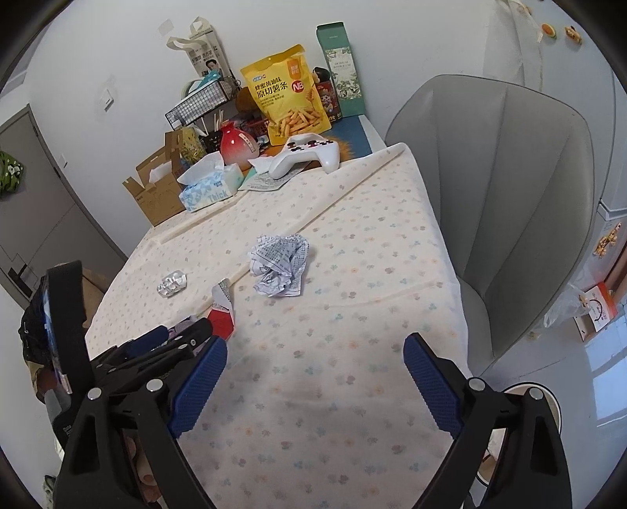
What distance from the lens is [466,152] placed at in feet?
1.228

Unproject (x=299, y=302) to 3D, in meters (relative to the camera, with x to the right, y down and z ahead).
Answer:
(-0.014, 0.036, 0.256)

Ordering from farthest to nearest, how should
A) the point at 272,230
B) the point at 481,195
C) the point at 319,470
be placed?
the point at 481,195, the point at 272,230, the point at 319,470

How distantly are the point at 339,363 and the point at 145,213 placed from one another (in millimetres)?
657

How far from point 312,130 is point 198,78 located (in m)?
0.500

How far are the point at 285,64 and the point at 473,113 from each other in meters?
0.482

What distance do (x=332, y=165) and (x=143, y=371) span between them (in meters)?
0.413

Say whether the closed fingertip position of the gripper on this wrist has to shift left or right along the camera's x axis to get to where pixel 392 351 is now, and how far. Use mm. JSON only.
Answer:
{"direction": "right", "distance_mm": 67}

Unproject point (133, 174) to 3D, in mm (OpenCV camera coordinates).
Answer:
(-980, -515, 965)

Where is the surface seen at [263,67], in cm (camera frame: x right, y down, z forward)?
(-13.9, -56.5, 48.8)

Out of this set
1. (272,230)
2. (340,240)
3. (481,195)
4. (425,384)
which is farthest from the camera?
(481,195)

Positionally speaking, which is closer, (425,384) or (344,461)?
(425,384)

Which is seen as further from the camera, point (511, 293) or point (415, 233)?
point (511, 293)

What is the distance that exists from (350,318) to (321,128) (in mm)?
613

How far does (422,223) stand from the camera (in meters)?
0.279

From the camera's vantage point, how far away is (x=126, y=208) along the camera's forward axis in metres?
1.152

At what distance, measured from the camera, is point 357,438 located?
0.149 metres

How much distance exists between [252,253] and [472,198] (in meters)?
0.448

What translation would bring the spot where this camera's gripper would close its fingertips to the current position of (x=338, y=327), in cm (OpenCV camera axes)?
(2.2, 1.9, 9.3)

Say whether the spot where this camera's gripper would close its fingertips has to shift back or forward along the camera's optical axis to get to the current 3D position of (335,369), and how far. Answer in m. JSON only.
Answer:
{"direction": "forward", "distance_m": 0.066}

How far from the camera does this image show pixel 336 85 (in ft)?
2.016

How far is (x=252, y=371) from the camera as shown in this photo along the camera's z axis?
0.709 feet

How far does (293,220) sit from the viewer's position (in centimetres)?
33.1

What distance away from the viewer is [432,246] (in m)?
0.251

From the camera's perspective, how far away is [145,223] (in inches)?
48.70

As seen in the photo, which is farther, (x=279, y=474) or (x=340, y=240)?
(x=340, y=240)

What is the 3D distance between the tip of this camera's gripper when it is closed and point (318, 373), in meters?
0.087
